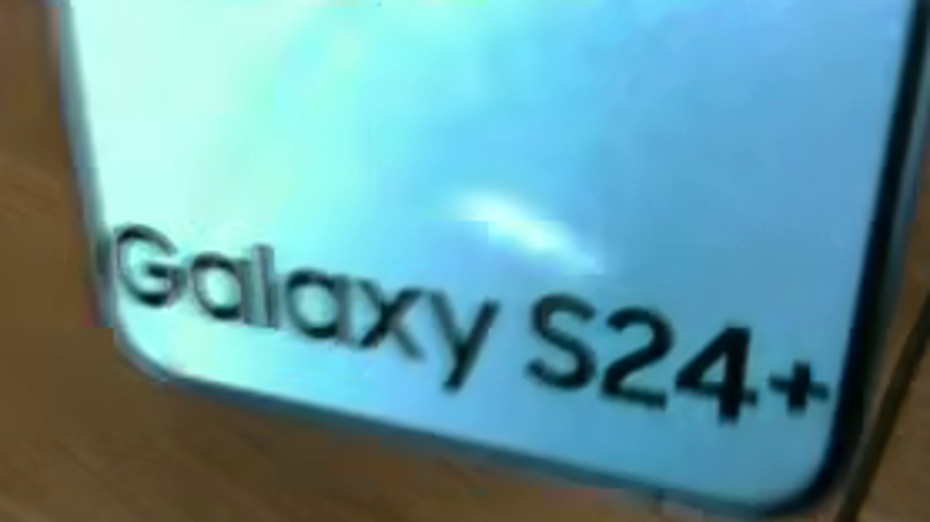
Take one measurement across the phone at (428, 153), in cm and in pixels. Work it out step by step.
Physical span ~ 7.4 cm
Edge pixels: (78, 153), (924, 153)
Apparent span = 924 - 78 = 846 px
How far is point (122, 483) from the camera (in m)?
0.52
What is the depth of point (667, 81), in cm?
7.8
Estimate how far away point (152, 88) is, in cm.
9.8
